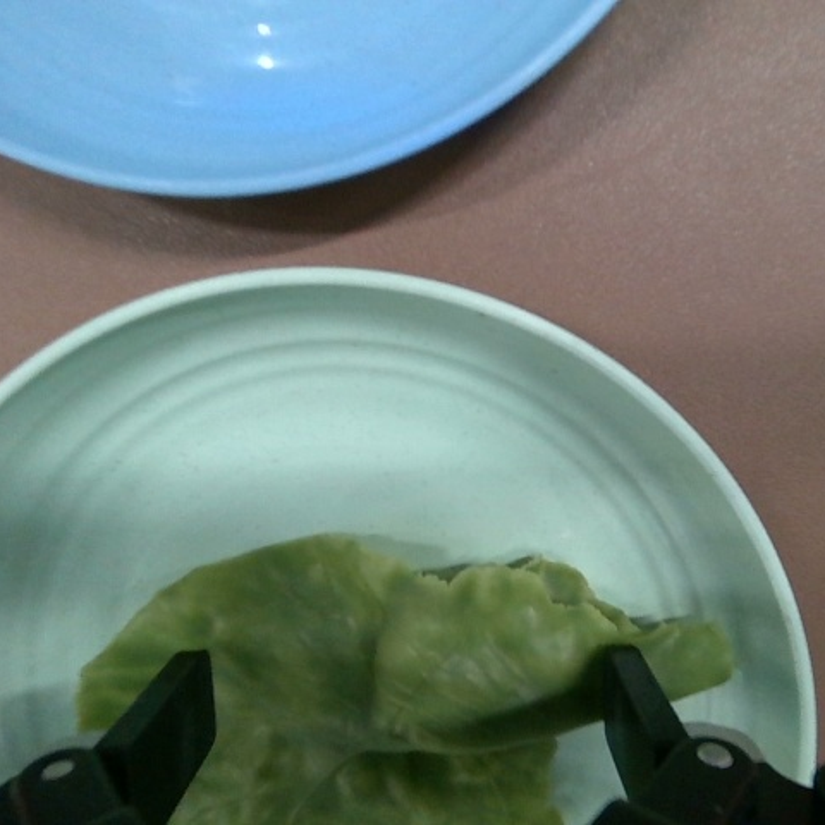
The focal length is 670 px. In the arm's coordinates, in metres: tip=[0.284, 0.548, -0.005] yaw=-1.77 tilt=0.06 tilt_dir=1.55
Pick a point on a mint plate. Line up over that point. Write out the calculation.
Mint plate: at (329, 370)
Where the gripper would land: (410, 657)
Offset right in the picture: about -0.014 m
Offset up in the picture: about 0.072 m
Picture right, in the arm's axes = (cos(yaw), sin(yaw)) = (cos(-1.77), sin(-1.77)) = (-0.198, -0.980)
Picture up, in the arm's axes = (-sin(yaw), cos(yaw)) = (0.980, -0.198)
Move = offset right * picture right + offset up * picture up = -0.014 * (-0.198, -0.980) + 0.072 * (0.980, -0.198) = (0.073, -0.001) m
Target = tip + move = (0.284, 0.548) + (0.073, -0.001) = (0.357, 0.547) m
Distance to move = sqrt(0.073^2 + (-0.001)^2) = 0.073 m
Lined up to begin with (within 0.02 m)? 0.073 >= 0.02, so no
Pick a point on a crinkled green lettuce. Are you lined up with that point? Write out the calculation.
Crinkled green lettuce: at (399, 662)
Where the gripper would land: (410, 657)
Offset right in the picture: about 0.001 m
Offset up in the picture: about 0.014 m
Picture right, in the arm's axes = (cos(yaw), sin(yaw)) = (cos(-1.77), sin(-1.77)) = (-0.198, -0.980)
Picture up, in the arm's axes = (-sin(yaw), cos(yaw)) = (0.980, -0.198)
Move = offset right * picture right + offset up * picture up = 0.001 * (-0.198, -0.980) + 0.014 * (0.980, -0.198) = (0.014, -0.004) m
Target = tip + move = (0.284, 0.548) + (0.014, -0.004) = (0.298, 0.544) m
Distance to move = sqrt(0.014^2 + (-0.004)^2) = 0.015 m
Lined up (within 0.02 m)? 0.015 < 0.02, so yes
